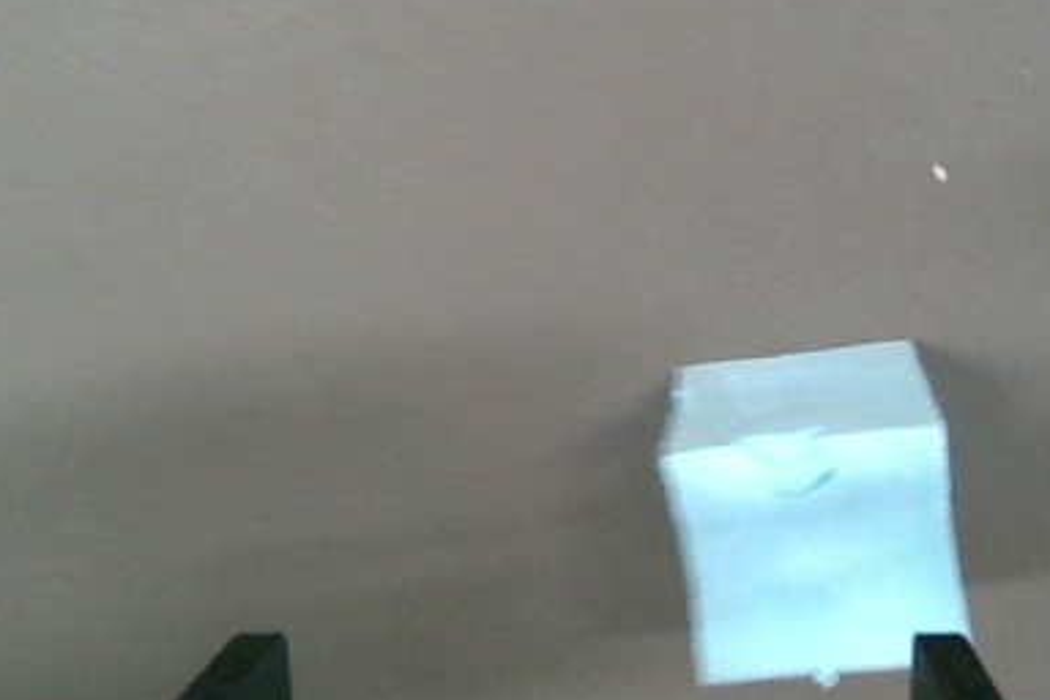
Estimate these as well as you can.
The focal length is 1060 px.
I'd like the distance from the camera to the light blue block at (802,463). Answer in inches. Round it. 9 in.
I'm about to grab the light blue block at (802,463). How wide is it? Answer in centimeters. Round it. 6 cm.
